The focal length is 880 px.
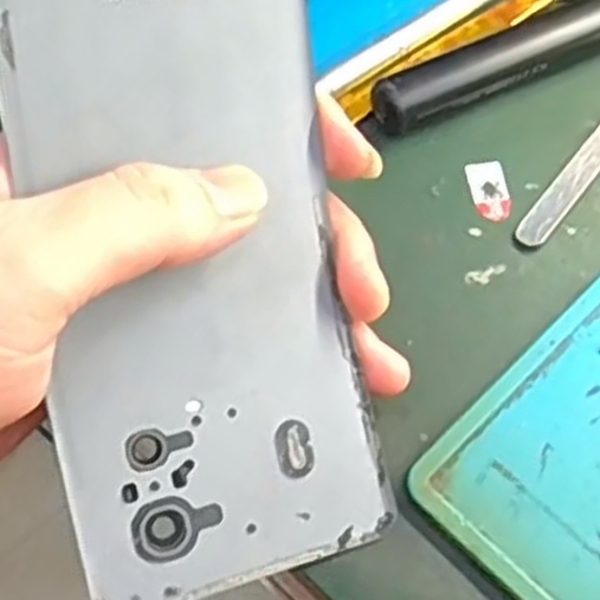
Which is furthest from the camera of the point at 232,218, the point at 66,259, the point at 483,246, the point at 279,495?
the point at 483,246

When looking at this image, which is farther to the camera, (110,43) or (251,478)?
(251,478)

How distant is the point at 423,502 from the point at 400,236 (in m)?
0.079

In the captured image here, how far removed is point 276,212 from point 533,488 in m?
0.094

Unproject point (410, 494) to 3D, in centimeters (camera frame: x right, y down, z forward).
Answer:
(2.7, 4.8, 21.8)

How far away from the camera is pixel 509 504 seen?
21.6 cm

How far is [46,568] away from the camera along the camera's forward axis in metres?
0.991

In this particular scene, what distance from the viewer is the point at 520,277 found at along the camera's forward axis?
0.249m

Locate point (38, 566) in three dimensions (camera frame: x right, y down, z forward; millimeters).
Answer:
(-288, 294, 995)

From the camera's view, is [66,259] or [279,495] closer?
[66,259]

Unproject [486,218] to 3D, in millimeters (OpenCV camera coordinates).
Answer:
(55, -24, 258)

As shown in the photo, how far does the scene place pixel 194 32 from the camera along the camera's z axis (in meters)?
0.192

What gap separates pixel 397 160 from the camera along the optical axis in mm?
267

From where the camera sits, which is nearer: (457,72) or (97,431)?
(97,431)

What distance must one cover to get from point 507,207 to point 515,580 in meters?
0.108

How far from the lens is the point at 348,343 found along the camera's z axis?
0.722 ft

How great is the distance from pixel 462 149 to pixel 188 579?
0.148 meters

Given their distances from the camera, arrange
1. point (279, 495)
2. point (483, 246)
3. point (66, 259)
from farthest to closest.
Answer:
point (483, 246) → point (279, 495) → point (66, 259)

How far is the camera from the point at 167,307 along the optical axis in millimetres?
202

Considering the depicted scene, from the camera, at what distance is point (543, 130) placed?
270 mm

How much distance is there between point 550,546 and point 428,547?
1.17 inches

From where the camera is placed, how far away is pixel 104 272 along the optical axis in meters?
0.171
